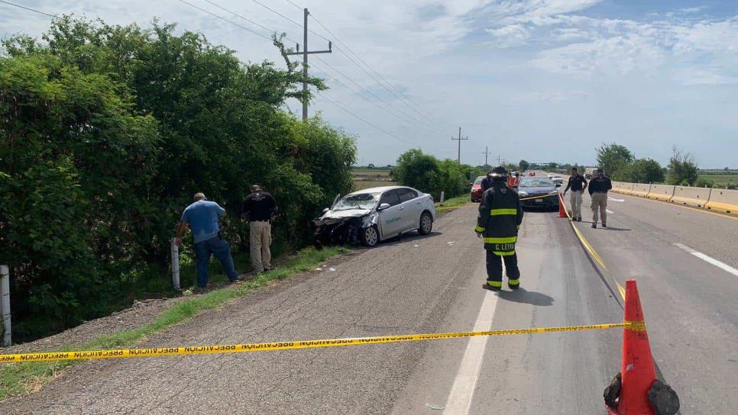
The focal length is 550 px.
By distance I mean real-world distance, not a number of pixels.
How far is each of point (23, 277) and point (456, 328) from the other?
6.35 metres

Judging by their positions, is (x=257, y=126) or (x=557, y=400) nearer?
(x=557, y=400)

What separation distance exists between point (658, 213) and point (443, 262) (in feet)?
47.1

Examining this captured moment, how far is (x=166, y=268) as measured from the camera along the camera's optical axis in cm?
1153

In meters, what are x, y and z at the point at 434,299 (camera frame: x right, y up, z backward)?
(0.88, -1.24, -7.39)

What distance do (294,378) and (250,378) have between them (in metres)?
0.37

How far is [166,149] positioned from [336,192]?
8.19 m

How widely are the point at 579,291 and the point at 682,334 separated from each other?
2.00m

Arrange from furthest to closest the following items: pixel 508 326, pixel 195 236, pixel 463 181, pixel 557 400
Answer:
pixel 463 181
pixel 195 236
pixel 508 326
pixel 557 400

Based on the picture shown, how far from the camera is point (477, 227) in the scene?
7.90 meters

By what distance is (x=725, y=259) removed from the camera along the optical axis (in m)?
10.2

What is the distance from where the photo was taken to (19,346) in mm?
6414

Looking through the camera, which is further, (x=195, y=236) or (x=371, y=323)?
(x=195, y=236)

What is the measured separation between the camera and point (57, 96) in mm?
8234

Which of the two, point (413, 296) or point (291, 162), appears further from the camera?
point (291, 162)

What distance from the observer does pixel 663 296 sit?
742 centimetres

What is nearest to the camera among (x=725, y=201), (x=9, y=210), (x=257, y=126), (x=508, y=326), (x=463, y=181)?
(x=508, y=326)

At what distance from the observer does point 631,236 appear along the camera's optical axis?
1378cm

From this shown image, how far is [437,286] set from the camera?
827 centimetres

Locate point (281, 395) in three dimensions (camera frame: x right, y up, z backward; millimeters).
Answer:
(-680, -1463, -4258)

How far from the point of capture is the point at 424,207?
1590cm

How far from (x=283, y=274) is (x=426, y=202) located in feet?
23.6

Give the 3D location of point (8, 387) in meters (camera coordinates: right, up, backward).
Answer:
(-2.98, -1.49, -4.52)
